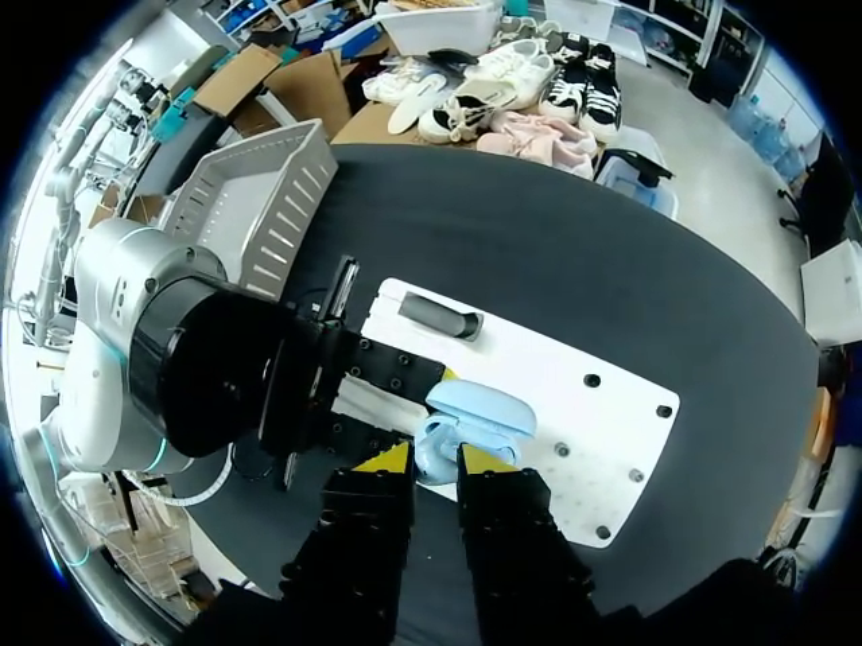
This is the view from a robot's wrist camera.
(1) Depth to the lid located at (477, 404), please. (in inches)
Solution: Roughly 4.3 inches
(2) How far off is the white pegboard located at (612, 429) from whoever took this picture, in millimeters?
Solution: Roughly 195 millimeters
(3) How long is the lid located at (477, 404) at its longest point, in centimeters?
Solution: Roughly 4.5 centimeters
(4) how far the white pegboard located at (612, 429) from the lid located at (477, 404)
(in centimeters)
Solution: Roughly 16.3 centimeters
